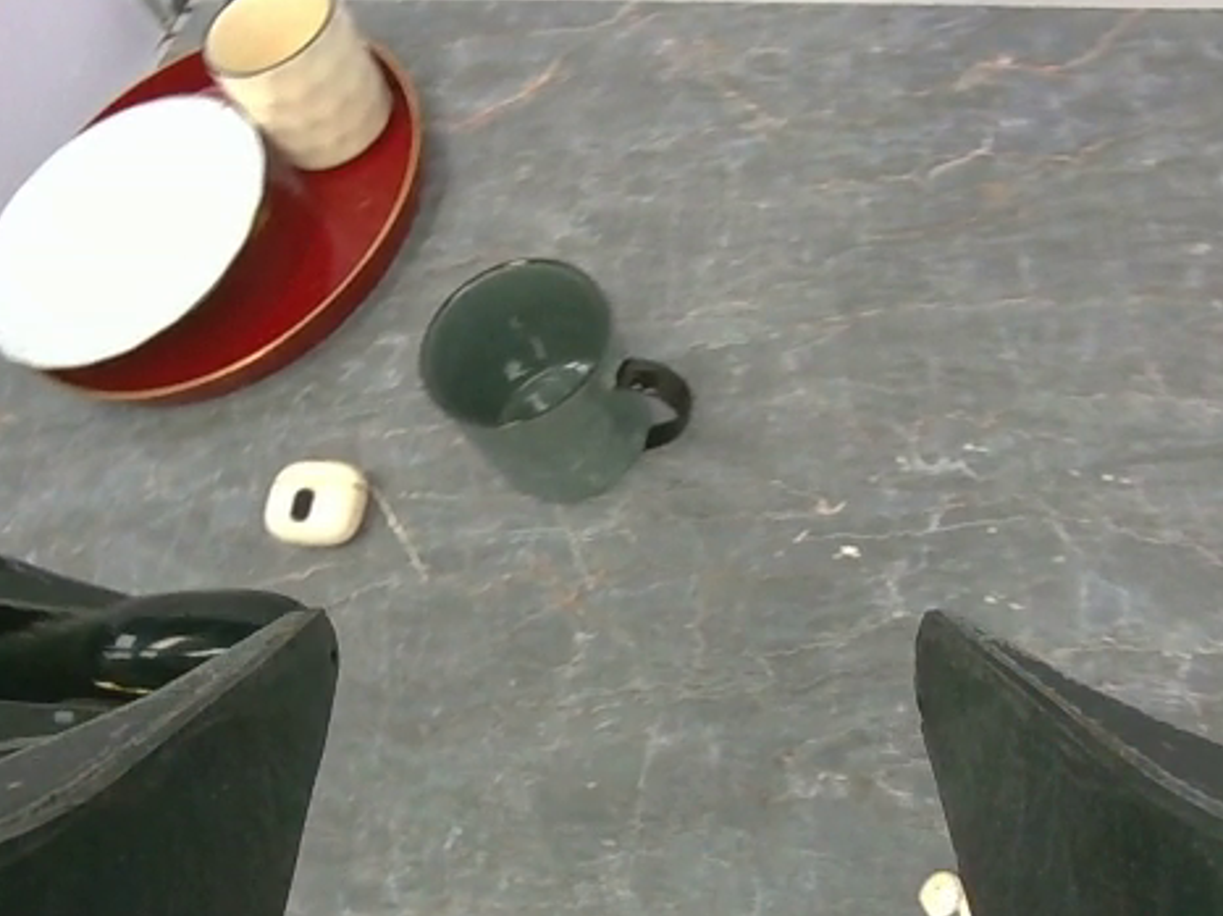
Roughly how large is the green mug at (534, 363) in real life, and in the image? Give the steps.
Actual size: about 11.5 cm
Edge pixels: (463, 284), (626, 466)
Size in the image = sqrt((626 - 463)^2 + (466 - 284)^2) = 244 px
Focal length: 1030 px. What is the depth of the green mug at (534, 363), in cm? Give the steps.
Depth = focal length * actual size / size in the image = 1030 * 11.5 / 244 = 48.5 cm
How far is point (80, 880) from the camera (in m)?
0.081
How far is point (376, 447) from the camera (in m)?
0.562
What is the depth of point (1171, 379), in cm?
46.3
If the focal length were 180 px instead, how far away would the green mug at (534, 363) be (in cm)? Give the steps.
Depth = focal length * actual size / size in the image = 180 * 11.5 / 244 = 8.5 cm
